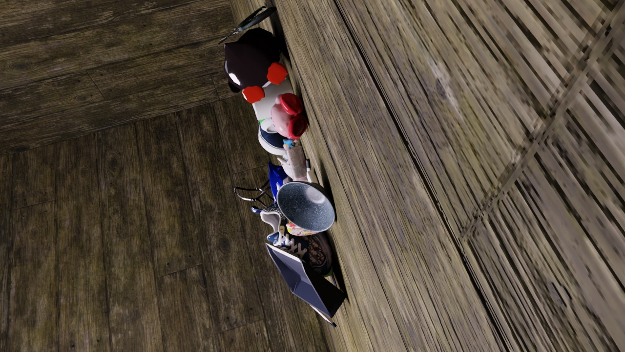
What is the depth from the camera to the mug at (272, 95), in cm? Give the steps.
Edges: (289, 79), (255, 115)
Physical span parallel to the image plane ~ 11.9 cm
Span in pixels = sqrt((289 - 255)**2 + (115 - 79)**2) = 50 px
Focal length ~ 450 px
Depth = focal length * physical span / span in pixels = 450 * 11.9 / 50 = 107.1 cm
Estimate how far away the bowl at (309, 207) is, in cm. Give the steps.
Edges: (278, 206), (333, 207)
Physical span parallel to the image plane ~ 11.8 cm
Span in pixels = sqrt((333 - 278)**2 + (207 - 206)**2) = 55 px
Depth = focal length * physical span / span in pixels = 450 * 11.8 / 55 = 96.5 cm
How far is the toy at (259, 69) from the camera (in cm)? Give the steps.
Edges: (254, 28), (254, 102)
Physical span parallel to the image plane ~ 17.0 cm
Span in pixels = 102 - 28 = 74 px
Depth = focal length * physical span / span in pixels = 450 * 17.0 / 74 = 103.4 cm
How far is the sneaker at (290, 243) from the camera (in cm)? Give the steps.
Edges: (251, 210), (331, 260)
Physical span parallel to the image plane ~ 25.6 cm
Span in pixels = sqrt((331 - 251)**2 + (260 - 210)**2) = 94 px
Depth = focal length * physical span / span in pixels = 450 * 25.6 / 94 = 122.6 cm
